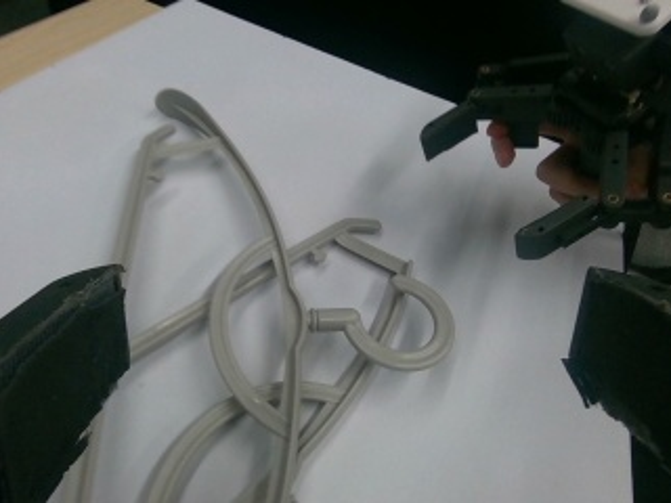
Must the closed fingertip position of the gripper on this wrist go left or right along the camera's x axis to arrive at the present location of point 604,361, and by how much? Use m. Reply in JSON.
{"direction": "right", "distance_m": 0.043}

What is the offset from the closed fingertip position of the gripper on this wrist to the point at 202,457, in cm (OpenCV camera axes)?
(-6.6, 9.1, 9.8)

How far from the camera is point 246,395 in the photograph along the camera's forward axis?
215 mm

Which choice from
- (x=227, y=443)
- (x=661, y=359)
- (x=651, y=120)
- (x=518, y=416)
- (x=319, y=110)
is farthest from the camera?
(x=319, y=110)

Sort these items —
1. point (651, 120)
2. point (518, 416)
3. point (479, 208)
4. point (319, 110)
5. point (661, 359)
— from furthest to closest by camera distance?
point (319, 110) → point (479, 208) → point (518, 416) → point (651, 120) → point (661, 359)

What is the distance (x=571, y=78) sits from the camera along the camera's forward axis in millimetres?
261

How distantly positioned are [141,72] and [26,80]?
94 millimetres

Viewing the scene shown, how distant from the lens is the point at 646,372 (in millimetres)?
73

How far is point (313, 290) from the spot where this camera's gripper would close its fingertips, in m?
0.18

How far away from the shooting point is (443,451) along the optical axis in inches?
9.43

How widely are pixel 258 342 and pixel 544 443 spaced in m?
0.17

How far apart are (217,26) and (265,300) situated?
0.35 meters

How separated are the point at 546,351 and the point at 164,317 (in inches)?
9.30

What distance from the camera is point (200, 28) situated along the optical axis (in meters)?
0.47

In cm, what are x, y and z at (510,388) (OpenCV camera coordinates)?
(10.2, 8.1, 27.3)

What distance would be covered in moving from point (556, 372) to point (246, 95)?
1.091 ft

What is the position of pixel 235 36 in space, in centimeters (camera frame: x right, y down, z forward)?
(-10.7, -23.0, 47.7)

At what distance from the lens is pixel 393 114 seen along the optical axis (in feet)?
1.43

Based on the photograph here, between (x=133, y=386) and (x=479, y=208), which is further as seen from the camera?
(x=479, y=208)

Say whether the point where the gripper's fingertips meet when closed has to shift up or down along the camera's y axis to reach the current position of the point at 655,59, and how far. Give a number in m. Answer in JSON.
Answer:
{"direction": "up", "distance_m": 0.098}

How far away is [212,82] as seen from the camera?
16.33 inches

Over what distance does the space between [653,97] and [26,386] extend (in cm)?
28.5

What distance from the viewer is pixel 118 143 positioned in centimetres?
33.9

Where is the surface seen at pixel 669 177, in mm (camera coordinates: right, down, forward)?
(157, -35, 223)

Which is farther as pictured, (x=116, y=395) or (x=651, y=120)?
(x=651, y=120)

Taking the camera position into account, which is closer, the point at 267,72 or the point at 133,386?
the point at 133,386

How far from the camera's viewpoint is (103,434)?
0.680ft
